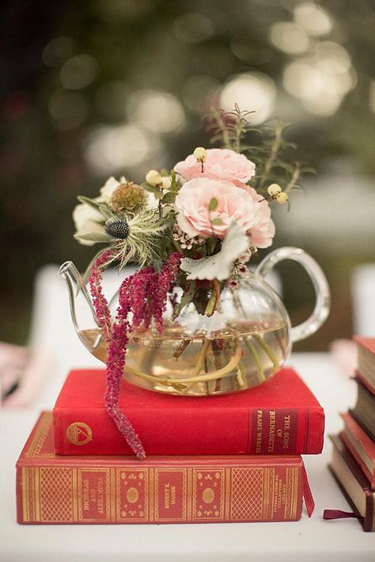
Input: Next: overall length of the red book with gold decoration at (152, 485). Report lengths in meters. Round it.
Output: 0.24m
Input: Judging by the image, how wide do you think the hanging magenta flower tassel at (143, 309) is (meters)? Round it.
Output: 0.05m
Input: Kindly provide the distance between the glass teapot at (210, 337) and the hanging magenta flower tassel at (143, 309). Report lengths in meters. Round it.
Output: 0.07m
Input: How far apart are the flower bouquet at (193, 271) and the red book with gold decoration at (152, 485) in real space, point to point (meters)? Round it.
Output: 0.18m
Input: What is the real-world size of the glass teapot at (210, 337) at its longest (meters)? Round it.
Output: 0.21m
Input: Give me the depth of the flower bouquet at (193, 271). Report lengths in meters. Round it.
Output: 0.73m
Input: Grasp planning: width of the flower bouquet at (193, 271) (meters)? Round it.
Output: 0.22m
